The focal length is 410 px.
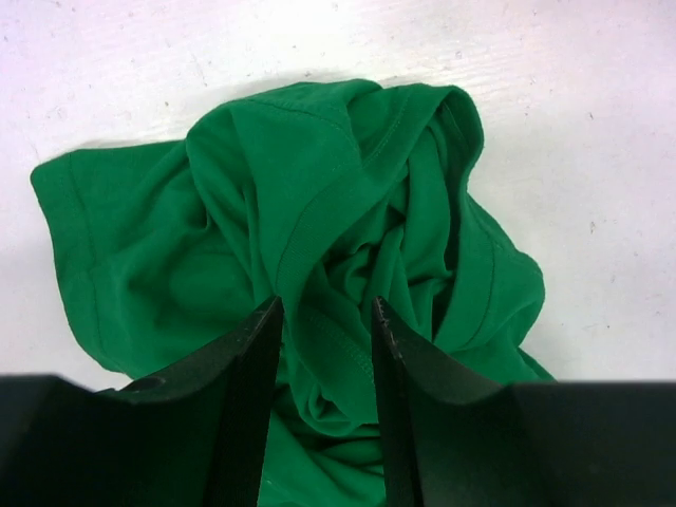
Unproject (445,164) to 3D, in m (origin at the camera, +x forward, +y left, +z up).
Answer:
(0.201, -0.049, 0.045)

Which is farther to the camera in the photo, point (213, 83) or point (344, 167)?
point (213, 83)

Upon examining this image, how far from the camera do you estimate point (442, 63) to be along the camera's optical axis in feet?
0.74

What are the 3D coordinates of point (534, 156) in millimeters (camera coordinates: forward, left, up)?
(240, -111, 58)

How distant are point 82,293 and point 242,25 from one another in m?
0.16

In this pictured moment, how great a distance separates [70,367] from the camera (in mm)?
241

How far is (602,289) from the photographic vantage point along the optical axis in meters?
0.26

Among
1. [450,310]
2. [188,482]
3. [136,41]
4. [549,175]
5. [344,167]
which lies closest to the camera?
[188,482]

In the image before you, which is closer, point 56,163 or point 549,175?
point 56,163

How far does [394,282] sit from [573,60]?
0.555 feet

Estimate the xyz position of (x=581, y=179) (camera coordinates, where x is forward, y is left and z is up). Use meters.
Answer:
(0.245, -0.142, 0.047)

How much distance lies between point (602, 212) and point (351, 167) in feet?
0.59

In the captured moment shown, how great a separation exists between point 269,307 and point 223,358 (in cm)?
4.5

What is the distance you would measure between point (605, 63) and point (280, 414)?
268mm

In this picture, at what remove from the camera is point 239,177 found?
19.2 cm

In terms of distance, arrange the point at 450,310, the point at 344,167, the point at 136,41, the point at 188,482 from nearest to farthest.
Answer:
the point at 188,482
the point at 344,167
the point at 450,310
the point at 136,41

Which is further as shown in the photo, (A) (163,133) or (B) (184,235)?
(A) (163,133)

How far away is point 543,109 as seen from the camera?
0.769 feet

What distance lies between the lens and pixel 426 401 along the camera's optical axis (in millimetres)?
62

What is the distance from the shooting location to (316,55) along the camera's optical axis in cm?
21.9

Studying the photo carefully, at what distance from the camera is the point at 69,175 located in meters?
0.21

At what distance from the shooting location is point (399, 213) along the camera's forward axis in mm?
196

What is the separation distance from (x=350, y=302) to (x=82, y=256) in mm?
149
